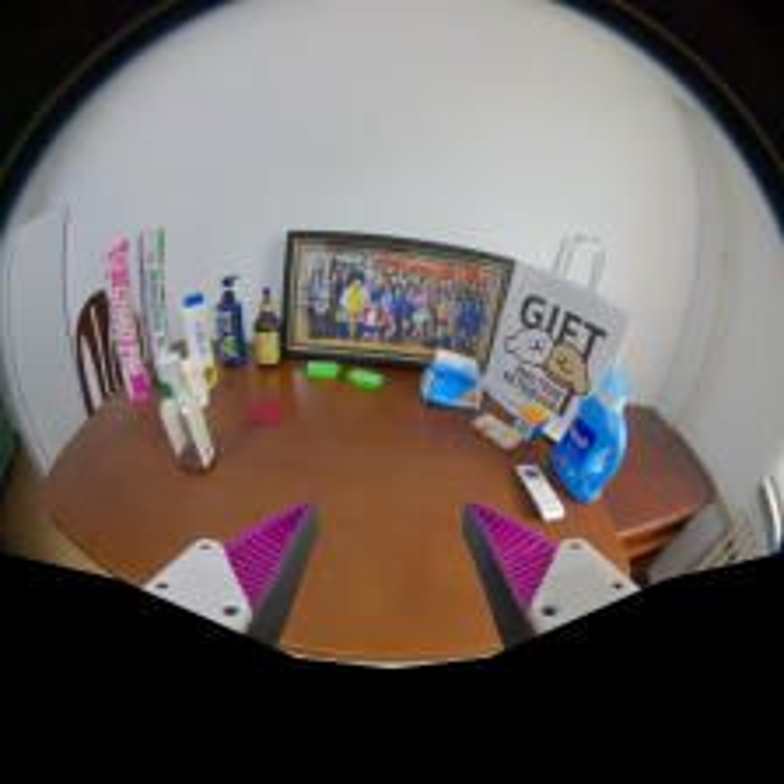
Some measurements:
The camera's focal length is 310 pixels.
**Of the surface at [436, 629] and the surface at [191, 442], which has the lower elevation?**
The surface at [436, 629]

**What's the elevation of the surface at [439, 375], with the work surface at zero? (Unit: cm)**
6.9 cm

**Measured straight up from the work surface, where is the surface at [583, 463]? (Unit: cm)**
6.8 cm

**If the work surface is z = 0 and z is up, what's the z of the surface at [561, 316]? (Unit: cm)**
26.6 cm

